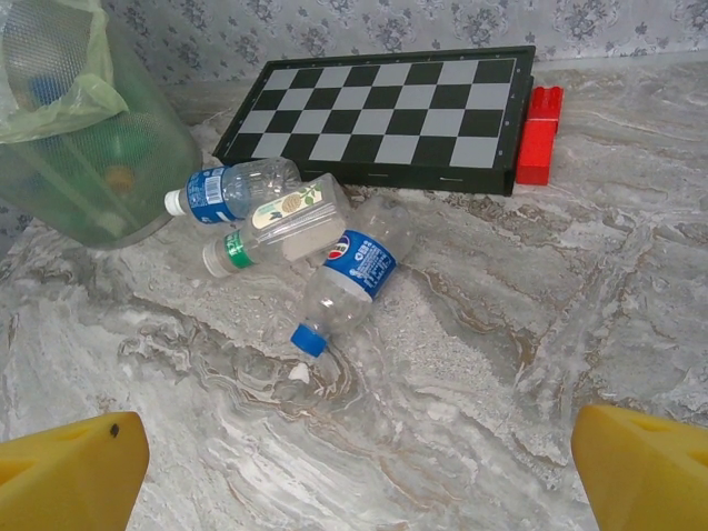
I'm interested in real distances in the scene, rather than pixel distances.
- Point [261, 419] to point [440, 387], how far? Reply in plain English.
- Roughly 163 millimetres.
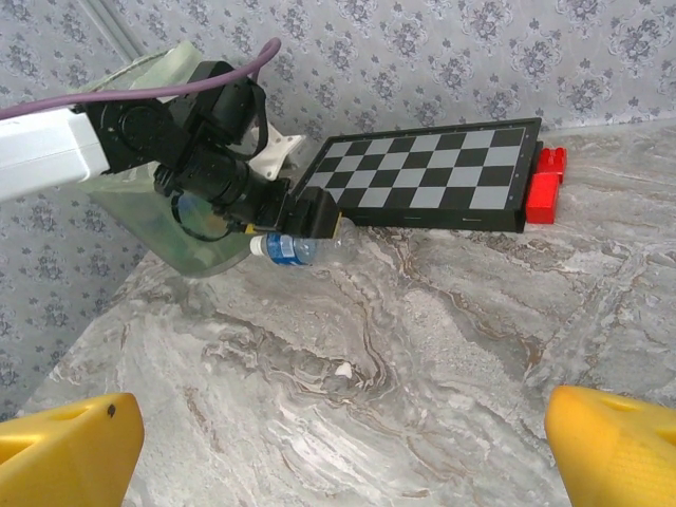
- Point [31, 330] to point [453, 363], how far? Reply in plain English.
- Roughly 711 millimetres.
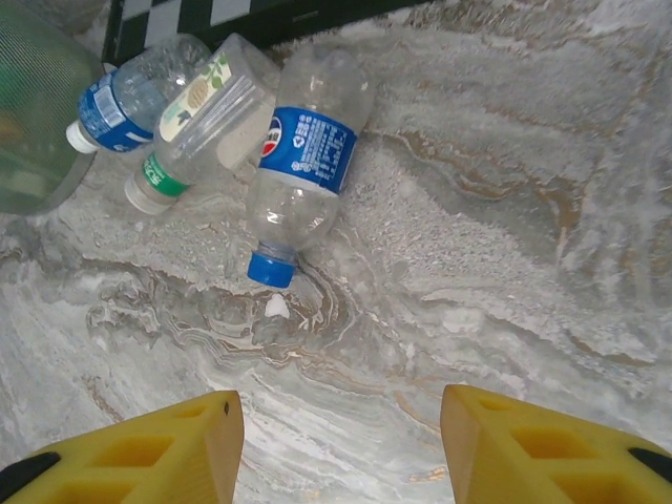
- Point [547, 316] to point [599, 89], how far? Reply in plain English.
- Roughly 133 millimetres.
